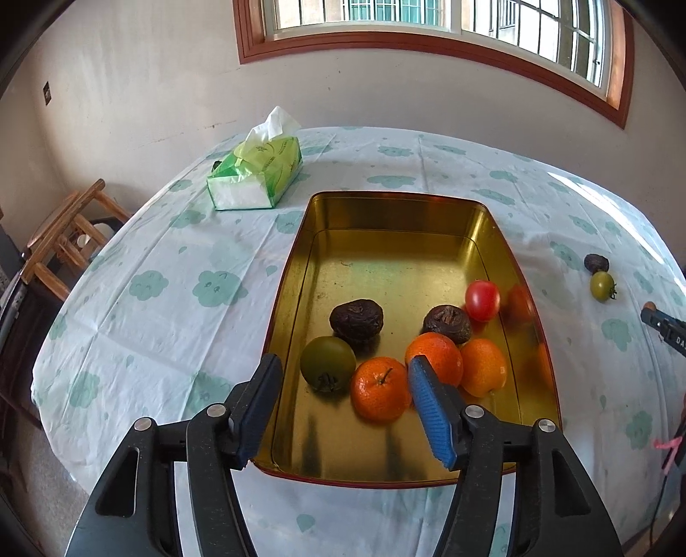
Q: Depth-wise, the point at <266, 145> or the point at <503, 303>: which comes first?
A: the point at <503, 303>
Q: i need the depth for the point at <476, 86>
A: About 59.4 centimeters.
Q: Distance of the point at <139, 375> from camera < 10 centimeters? (yes/no)
A: No.
Q: Which is closer to where the photo was taken from, the point at <317, 423> or the point at <163, 184>?
A: Going with the point at <317, 423>.
Q: Checking: how far is the point at <317, 423> from the point at <503, 303>?
A: That's roughly 17.6 centimeters.
